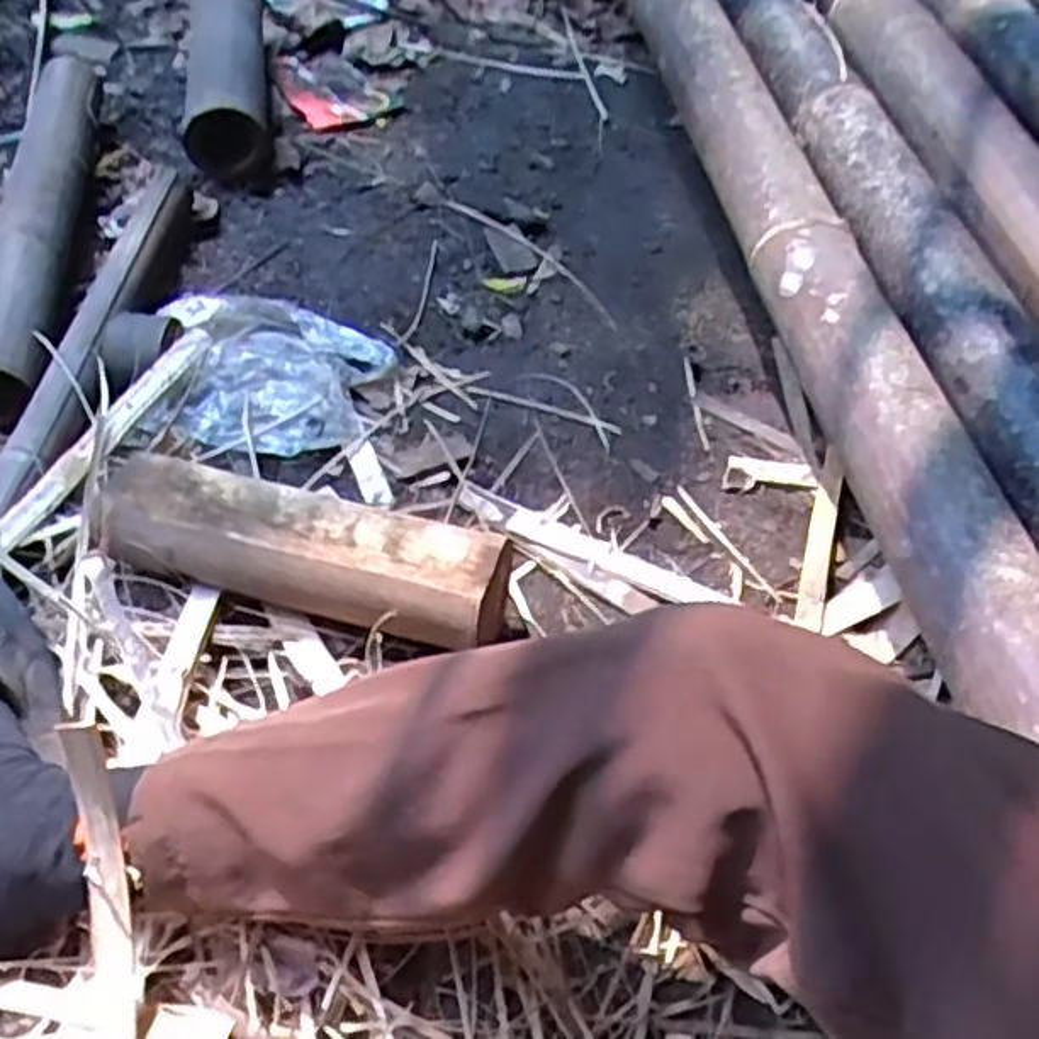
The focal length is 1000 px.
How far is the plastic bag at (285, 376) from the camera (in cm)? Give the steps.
Edge pixels: (163, 314), (391, 347)
Actual size ≈ 20.3 cm
Size in the image = √((391 − 163)² + (347 − 314)²) = 230 px
Depth = focal length × actual size / size in the image = 1000 × 20.3 / 230 = 88.3 cm
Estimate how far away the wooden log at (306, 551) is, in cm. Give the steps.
Edge pixels: (103, 504), (507, 600)
Actual size ≈ 28.9 cm
Size in the image = √((507 − 103)² + (600 − 504)²) = 415 px
Depth = focal length × actual size / size in the image = 1000 × 28.9 / 415 = 69.6 cm
